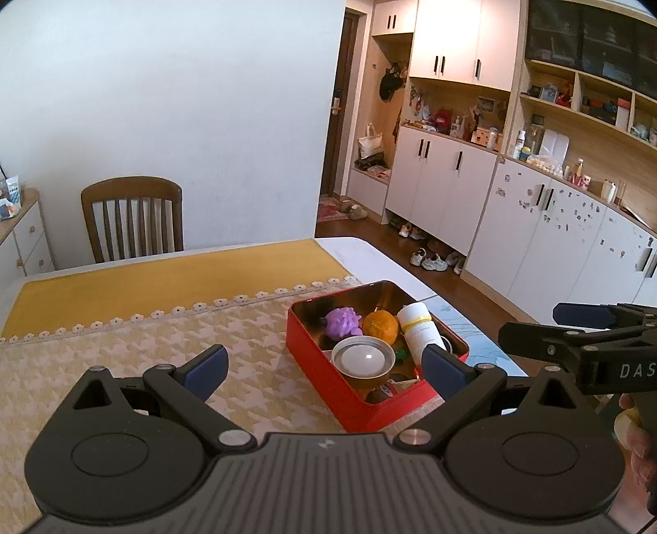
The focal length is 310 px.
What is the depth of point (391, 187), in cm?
266.2
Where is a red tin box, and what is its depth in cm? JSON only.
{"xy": [324, 377], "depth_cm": 33.2}
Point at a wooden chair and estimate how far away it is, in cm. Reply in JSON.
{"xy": [131, 217], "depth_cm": 101.3}
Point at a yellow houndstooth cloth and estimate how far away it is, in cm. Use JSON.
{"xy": [122, 362], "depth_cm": 33.1}
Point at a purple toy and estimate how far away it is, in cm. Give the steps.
Pixel: (343, 323)
Edges: (324, 326), (359, 323)
Size in the image = √((359 - 324)² + (326 - 323)²) = 35 px
True size ≈ 4.7 cm
Depth = focal length · true size / size in the image = 310 · 4.7 / 35 = 41.6 cm
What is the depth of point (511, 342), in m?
0.149
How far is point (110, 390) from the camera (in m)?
0.069
